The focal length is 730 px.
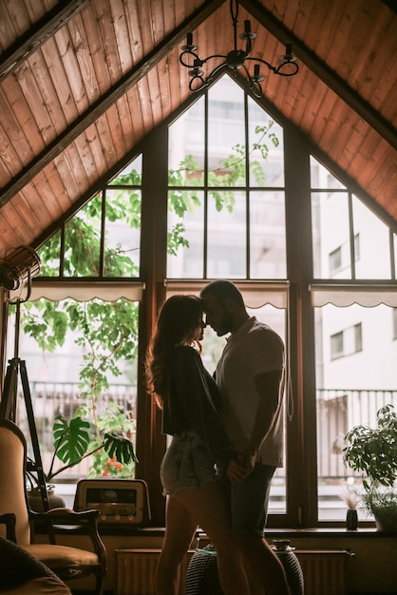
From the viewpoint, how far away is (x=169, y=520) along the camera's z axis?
268cm

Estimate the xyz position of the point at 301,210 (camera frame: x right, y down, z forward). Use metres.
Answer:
(0.77, -0.65, 5.49)

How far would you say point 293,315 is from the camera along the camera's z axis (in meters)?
5.30

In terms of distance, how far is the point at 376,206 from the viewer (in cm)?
546

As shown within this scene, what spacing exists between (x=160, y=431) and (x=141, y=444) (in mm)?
168

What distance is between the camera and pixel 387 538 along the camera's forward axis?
4.80 m

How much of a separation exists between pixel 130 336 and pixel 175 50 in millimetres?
2033

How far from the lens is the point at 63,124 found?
453 cm

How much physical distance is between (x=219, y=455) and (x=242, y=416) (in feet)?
0.69

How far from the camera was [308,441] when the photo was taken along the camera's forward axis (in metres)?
5.18

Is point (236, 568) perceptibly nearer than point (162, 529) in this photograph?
Yes

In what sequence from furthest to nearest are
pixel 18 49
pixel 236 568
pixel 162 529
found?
pixel 162 529, pixel 18 49, pixel 236 568

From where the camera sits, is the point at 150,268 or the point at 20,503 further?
the point at 150,268

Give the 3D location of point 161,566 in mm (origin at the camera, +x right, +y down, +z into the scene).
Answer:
(-134, 983, 2674)

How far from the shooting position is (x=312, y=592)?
461 cm

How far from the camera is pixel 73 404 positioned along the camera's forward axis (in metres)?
5.41

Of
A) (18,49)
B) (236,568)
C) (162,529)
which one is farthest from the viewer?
(162,529)

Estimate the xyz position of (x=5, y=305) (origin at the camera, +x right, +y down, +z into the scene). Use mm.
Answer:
(-1378, 58, 5223)

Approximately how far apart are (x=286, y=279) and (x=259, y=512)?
2.94 meters

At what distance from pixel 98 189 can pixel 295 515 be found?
274cm

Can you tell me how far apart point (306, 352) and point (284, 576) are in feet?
9.06

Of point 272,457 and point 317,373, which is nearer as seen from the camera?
point 272,457

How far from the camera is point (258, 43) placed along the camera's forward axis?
515 centimetres
